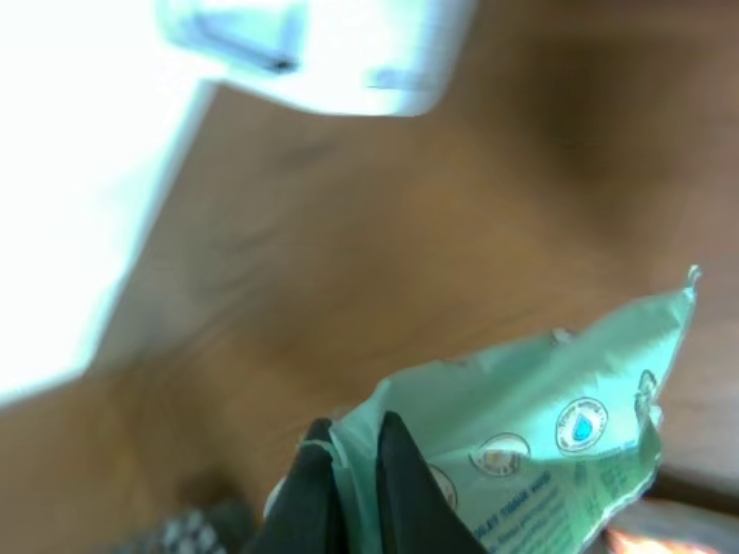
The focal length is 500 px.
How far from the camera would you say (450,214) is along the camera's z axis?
0.261 meters

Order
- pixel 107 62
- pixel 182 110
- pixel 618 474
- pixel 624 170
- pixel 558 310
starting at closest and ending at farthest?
1. pixel 618 474
2. pixel 624 170
3. pixel 558 310
4. pixel 107 62
5. pixel 182 110

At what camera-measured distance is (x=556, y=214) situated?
0.225 metres

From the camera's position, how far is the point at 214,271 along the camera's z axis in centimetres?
43.5

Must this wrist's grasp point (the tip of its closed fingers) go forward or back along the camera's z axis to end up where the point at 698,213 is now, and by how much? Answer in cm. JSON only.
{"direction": "forward", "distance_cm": 9.6}

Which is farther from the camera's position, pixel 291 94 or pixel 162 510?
pixel 162 510

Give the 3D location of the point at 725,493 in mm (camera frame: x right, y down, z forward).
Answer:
(144, 88, 208)

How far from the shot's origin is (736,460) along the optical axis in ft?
0.664

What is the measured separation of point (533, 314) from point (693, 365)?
0.067m

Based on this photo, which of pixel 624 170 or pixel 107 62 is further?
pixel 107 62

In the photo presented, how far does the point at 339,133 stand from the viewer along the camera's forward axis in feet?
0.976

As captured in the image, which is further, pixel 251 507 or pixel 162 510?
pixel 162 510

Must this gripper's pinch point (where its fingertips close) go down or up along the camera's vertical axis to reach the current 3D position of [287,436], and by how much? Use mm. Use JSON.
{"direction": "down", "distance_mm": 102}

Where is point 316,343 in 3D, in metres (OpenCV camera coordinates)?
(-0.039, 0.049, 0.364)

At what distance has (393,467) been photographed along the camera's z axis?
0.248 feet

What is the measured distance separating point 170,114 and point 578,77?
31.3cm

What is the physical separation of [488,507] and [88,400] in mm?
884

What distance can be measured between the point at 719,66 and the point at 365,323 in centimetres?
21.9

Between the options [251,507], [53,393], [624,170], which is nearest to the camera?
[624,170]

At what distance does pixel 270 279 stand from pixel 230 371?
130 mm

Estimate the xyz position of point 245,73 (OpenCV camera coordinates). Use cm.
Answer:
(-5.7, -9.3, 22.4)

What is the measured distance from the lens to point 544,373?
106 mm

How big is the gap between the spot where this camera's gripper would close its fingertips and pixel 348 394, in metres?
0.264

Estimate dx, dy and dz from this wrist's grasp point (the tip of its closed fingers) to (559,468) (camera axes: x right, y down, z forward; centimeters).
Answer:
(4.4, 0.6, 1.2)

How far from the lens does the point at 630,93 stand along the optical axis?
0.195 m

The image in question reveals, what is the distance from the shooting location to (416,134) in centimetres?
26.3
